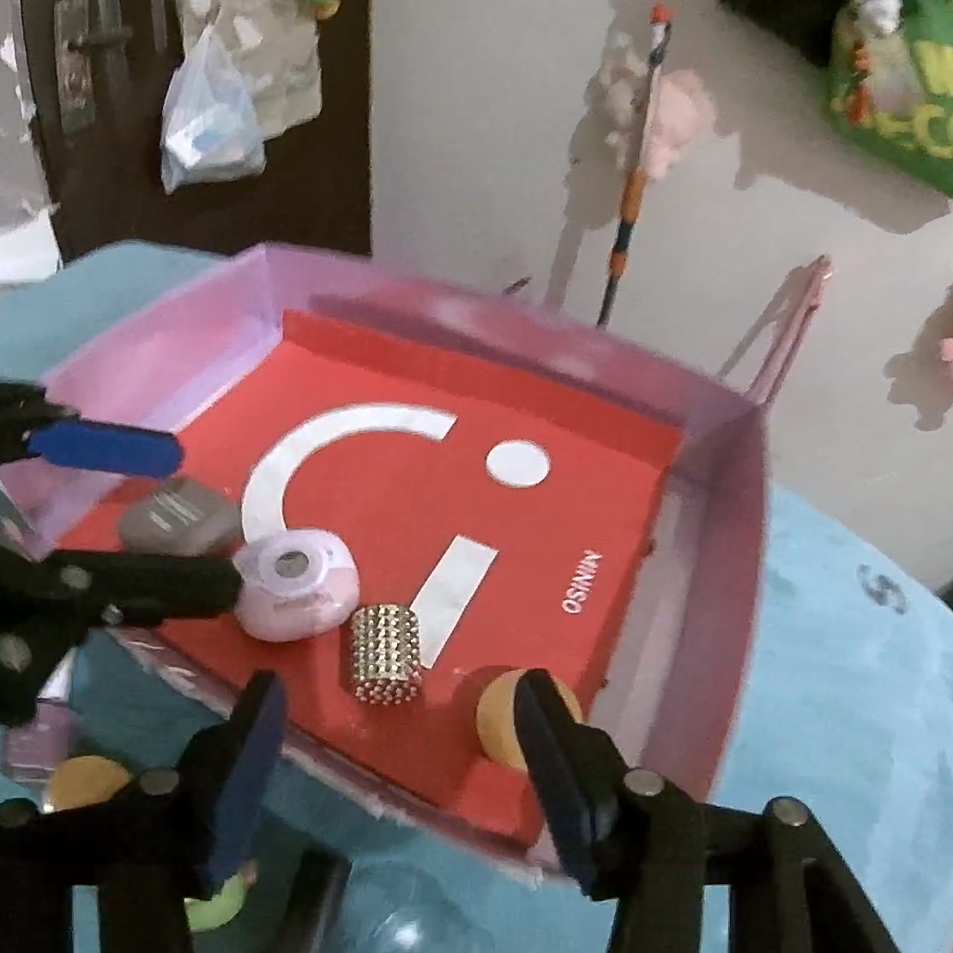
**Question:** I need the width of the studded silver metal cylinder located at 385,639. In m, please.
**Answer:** 0.024 m

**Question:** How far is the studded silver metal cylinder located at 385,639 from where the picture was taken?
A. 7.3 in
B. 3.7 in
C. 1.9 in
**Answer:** A

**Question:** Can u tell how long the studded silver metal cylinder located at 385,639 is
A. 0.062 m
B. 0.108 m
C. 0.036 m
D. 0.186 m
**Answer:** C

